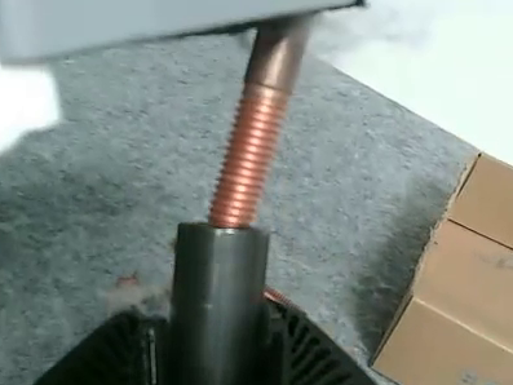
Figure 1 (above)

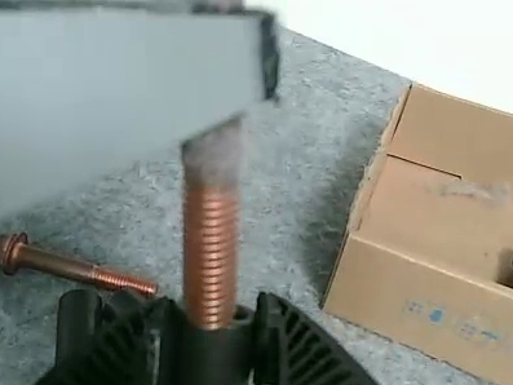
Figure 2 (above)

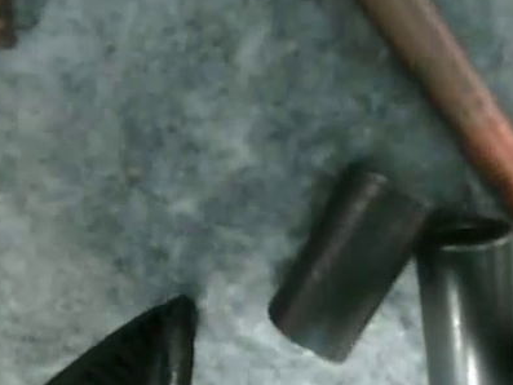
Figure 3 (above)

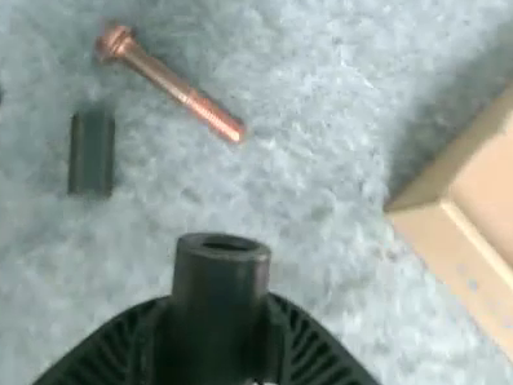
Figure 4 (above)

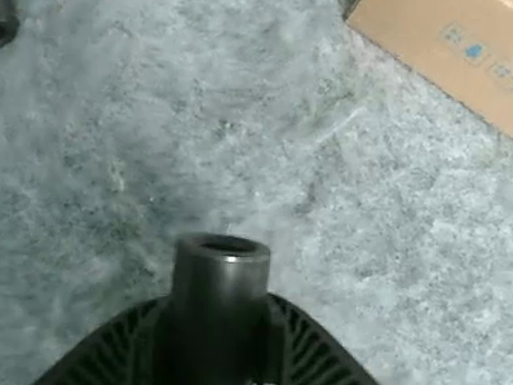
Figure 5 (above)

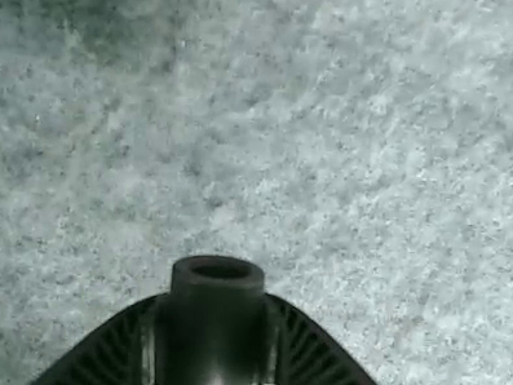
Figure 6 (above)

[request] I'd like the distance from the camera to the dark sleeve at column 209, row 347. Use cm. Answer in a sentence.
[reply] The dark sleeve at column 209, row 347 has a depth from the camera of 11.3 cm.
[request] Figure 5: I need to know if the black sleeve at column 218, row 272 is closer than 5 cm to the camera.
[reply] no
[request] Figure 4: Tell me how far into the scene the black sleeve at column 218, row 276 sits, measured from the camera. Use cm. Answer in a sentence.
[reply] Judging by eye, the black sleeve at column 218, row 276 is 11.2 cm from the camera.
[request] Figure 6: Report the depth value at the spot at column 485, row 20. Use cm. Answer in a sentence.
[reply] From where the picture was taken, the spot at column 485, row 20 is about 21.3 cm away.
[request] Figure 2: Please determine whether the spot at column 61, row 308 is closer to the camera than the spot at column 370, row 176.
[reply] yes
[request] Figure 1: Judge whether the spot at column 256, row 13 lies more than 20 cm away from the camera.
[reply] no
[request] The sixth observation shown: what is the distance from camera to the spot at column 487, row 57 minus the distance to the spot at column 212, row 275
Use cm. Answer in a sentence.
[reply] The spot at column 487, row 57 sits deeper in the scene than the spot at column 212, row 275, by 8.9 cm.
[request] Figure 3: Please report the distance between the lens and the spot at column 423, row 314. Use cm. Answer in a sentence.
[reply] Measured from the camera, the spot at column 423, row 314 is 12.6 cm away.
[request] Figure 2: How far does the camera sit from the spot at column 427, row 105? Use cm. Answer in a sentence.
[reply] The depth of the spot at column 427, row 105 is 35.3 cm.
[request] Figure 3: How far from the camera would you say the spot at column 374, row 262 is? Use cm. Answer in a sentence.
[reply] Relative to the camera, the spot at column 374, row 262 sits at a depth of 11.4 cm.
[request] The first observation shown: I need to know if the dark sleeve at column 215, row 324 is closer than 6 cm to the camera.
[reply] no
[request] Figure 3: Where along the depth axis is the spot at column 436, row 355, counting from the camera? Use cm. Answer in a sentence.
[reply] Seen from the camera, the spot at column 436, row 355 lies at a depth of 12.4 cm.
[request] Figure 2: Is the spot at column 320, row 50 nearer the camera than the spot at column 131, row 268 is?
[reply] no
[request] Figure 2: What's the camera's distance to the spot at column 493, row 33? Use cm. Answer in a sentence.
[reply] The camera is separated from the spot at column 493, row 33 by 43.2 cm.
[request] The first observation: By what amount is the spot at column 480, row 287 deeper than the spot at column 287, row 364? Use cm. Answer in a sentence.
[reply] Measured from the camera, the spot at column 480, row 287 sits behind the spot at column 287, row 364 by 22.9 cm.
